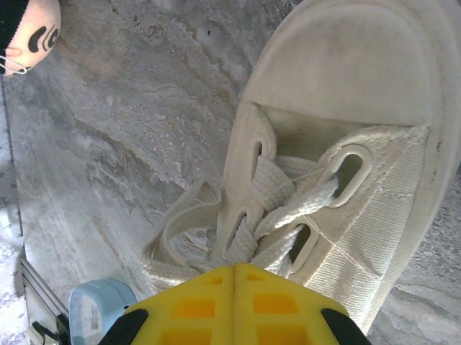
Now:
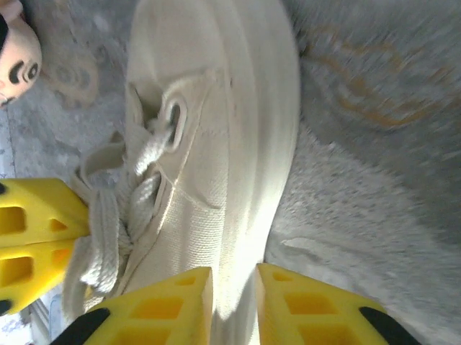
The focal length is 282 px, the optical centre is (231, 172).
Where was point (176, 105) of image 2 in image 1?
[354, 157]
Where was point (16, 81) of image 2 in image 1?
[36, 49]
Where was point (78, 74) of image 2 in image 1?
[117, 51]
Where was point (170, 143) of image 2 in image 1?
[334, 198]
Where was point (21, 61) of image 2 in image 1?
[44, 27]
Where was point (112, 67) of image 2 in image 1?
[170, 53]
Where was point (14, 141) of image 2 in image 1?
[10, 107]
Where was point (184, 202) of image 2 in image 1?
[341, 264]
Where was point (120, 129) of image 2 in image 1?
[175, 125]
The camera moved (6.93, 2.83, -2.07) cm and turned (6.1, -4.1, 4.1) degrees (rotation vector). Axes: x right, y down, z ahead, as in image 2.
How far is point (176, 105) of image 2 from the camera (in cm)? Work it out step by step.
In image 1: (354, 157)
Lens distortion: small
Without the rotation = (354, 157) rotated by (-6.1, 4.1, -4.1) degrees = (378, 177)
Shift in x = 378 − 176 = 202 px
Pixels from centre = 378 − 231 = 147 px
Depth = (focal length × move right − pixels from centre × move ahead) ÷ shift = (282 × 6.93 − 147 × (-2.07)) ÷ 202 = (1954.26 − (-304.29)) ÷ 202 = 2258.55 ÷ 202 = 11.2 cm
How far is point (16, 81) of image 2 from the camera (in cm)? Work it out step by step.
In image 1: (36, 49)
Lens distortion: small
Without the rotation = (36, 49) rotated by (-6.1, 4.1, -4.1) degrees = (64, 100)
Shift in x = 64 − 16 = 48 px
Pixels from centre = 64 − 231 = -167 px
Depth = (focal length × move right − pixels from centre × move ahead) ÷ shift = (282 × 6.93 − (-167) × (-2.07)) ÷ 48 = (1954.26 − 345.69) ÷ 48 = 1608.57 ÷ 48 = 33.5 cm
